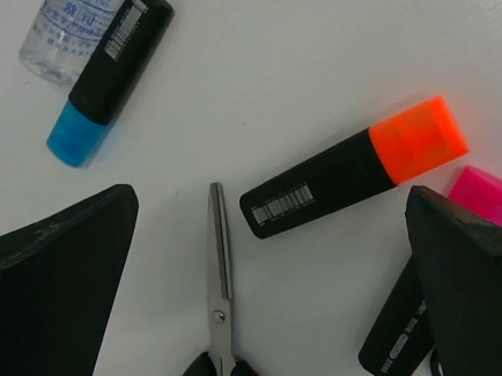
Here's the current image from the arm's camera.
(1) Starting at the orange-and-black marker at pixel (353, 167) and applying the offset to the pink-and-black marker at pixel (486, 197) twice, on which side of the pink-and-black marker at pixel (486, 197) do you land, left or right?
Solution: right
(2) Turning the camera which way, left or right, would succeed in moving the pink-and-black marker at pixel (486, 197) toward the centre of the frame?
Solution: right
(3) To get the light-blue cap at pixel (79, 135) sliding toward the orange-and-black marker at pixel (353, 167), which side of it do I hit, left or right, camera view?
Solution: left
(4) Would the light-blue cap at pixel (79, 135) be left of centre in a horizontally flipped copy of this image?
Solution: no
